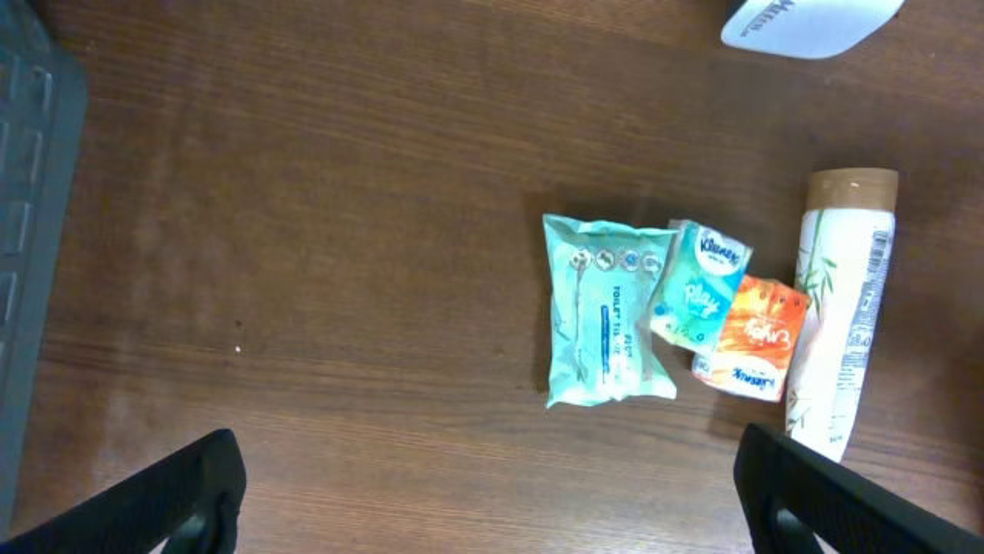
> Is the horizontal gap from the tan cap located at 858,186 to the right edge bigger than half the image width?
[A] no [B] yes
A
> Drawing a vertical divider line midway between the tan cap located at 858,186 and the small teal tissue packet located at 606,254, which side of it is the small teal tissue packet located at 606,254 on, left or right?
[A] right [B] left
B
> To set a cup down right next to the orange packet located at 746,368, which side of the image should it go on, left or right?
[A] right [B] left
A
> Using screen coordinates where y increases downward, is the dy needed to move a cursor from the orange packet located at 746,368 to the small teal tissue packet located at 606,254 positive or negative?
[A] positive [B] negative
B
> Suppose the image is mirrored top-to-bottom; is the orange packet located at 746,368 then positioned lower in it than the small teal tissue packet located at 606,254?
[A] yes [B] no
B
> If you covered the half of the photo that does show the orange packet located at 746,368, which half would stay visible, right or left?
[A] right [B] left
B
